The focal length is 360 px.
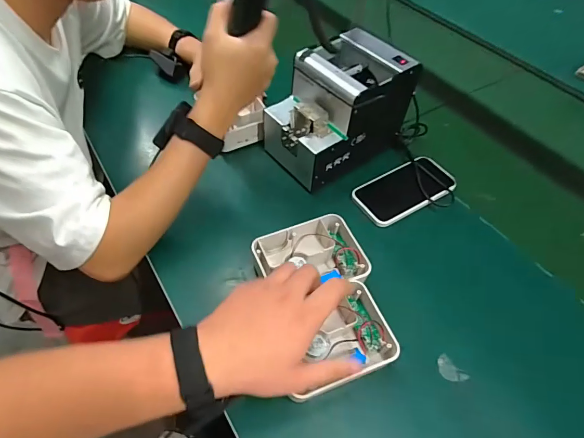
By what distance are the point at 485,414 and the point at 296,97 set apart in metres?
0.490

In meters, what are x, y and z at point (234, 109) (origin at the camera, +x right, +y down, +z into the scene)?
(-0.074, -0.136, 0.464)

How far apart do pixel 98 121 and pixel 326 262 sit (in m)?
0.552

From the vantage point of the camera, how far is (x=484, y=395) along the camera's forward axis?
17.04 inches

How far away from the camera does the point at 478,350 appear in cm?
46.0

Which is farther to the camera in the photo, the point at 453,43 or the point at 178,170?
the point at 453,43

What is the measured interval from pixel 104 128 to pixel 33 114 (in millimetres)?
367

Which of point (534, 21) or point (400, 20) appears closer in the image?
point (534, 21)

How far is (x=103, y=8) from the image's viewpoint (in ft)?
2.261

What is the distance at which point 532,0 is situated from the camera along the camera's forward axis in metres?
1.042

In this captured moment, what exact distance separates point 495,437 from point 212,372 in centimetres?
34.5

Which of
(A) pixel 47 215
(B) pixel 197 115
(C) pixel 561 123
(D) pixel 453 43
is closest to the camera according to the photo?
(A) pixel 47 215

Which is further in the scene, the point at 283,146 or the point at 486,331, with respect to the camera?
the point at 283,146

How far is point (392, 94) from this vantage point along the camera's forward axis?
1.722 feet

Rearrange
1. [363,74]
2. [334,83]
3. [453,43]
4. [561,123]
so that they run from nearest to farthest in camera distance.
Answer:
[334,83] → [363,74] → [561,123] → [453,43]

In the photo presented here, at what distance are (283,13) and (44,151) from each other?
2.754ft

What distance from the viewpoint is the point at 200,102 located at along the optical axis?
1.460 ft

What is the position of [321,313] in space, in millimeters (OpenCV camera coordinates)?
(26, 89, 330)

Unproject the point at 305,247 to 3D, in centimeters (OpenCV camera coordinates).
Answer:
(1.8, 4.4, 53.4)

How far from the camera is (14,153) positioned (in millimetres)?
363

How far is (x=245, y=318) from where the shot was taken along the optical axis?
312 mm

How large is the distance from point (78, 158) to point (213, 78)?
0.187 metres

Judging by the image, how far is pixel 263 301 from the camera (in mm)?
328
